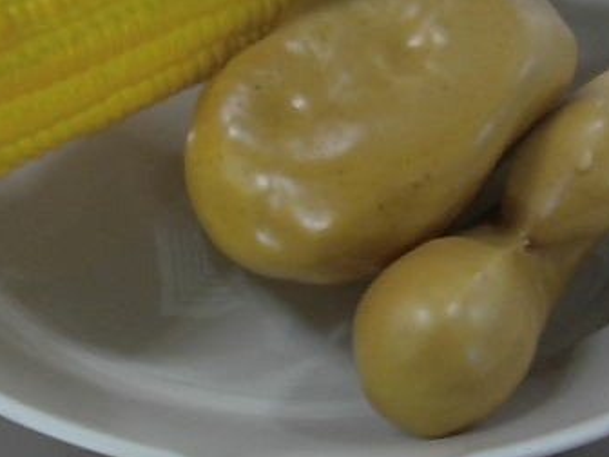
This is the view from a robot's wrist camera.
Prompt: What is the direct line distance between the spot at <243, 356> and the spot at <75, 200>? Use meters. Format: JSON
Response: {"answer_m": 0.058}

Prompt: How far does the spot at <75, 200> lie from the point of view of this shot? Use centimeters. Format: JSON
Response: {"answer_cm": 20.9}

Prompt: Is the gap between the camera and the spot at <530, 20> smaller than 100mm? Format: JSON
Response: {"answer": false}

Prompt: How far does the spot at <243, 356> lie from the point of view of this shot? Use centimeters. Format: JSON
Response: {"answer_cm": 20.0}

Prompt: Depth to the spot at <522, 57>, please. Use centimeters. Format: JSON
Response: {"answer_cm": 17.5}

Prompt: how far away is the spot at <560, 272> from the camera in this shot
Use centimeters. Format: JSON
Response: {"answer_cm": 18.7}

